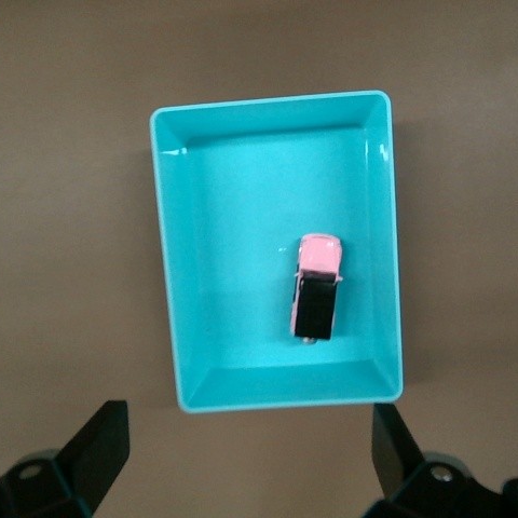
* **the pink jeep toy at pixel <316, 285> L/R of the gripper:** right
* **fingertip offset to the cyan bin at pixel <270, 100>:** right: 2 mm, up: 187 mm, forward: 271 mm
* **forward reach from the jaw tips to the pink jeep toy at pixel <316, 285>:** 317 mm
